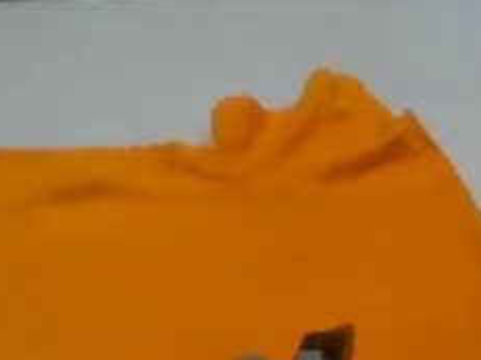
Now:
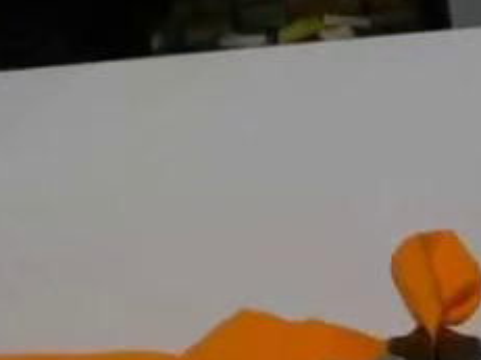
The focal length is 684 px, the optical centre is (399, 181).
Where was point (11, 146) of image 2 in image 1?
[52, 48]
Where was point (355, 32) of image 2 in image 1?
hidden
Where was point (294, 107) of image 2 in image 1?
[273, 28]
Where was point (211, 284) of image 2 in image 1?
[211, 124]
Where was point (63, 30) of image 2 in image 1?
hidden
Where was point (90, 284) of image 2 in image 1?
[122, 124]
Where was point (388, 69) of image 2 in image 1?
[344, 8]
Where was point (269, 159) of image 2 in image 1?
[254, 58]
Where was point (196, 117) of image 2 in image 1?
[199, 33]
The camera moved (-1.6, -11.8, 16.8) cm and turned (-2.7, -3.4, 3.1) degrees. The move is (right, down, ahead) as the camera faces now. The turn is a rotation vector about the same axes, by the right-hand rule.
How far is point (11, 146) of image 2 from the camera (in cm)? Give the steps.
In image 1: (52, 48)
Lens distortion: small
Without the rotation = (52, 48) rotated by (2.7, 3.4, -3.1) degrees = (91, 36)
Disparity in y = 36 − 146 = -110 px
Pixels from centre = 36 − 181 = -145 px
Depth = (focal length × move down − pixels from centre × move ahead) / disparity = (684 × (-11.8) − (-145) × 16.8) / (-110) = (-8071.2 − (-2436)) / (-110) = -5635.2 / (-110) = 51.2 cm
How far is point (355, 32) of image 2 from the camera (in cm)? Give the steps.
In image 1: hidden, so can't triangulate
Depth by eye ≈ 183.0 cm
